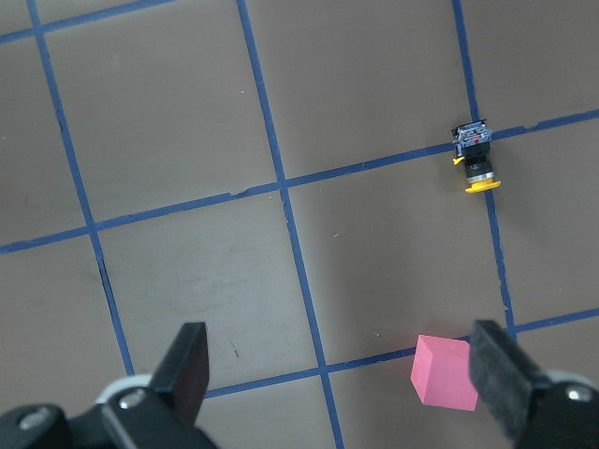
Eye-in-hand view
Tell me the distance between the camera and the spot at (418, 405). I need it in cm. Just the number. Answer: 54.7
Tell me the distance between the camera and the spot at (549, 346). I need it in cm. Just the number. Answer: 53.7
Tell me the distance between the camera and the spot at (269, 403). I need it in cm. Just the number. Answer: 54.9
Tell me the distance between the camera and the spot at (252, 106). I need it in cm. Just the number. Answer: 50.7
